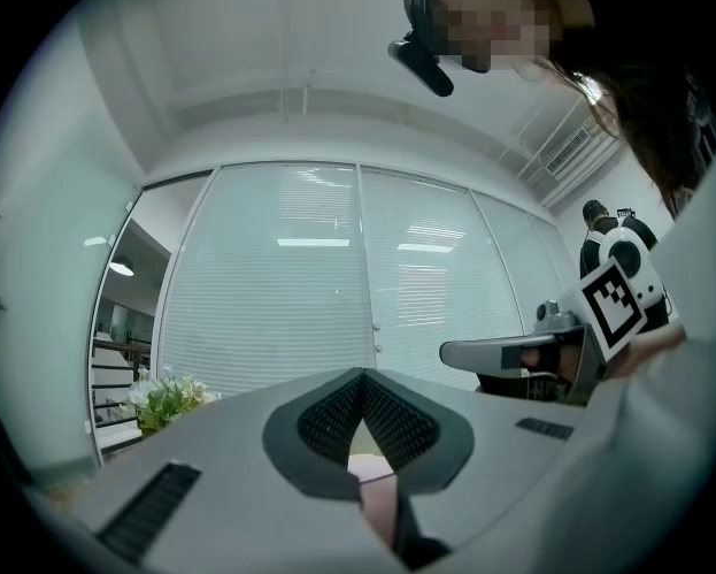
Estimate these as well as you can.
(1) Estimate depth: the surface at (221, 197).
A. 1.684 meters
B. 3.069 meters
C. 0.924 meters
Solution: C
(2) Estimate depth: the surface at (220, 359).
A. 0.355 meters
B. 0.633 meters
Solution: B
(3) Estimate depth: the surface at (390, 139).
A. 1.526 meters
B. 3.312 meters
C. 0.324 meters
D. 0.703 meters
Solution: A
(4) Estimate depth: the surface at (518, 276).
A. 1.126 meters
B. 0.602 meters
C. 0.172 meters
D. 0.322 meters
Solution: A
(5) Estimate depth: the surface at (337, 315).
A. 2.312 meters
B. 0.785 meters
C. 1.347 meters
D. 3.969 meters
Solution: B
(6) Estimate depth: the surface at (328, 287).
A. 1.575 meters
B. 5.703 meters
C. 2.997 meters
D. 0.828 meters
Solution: D
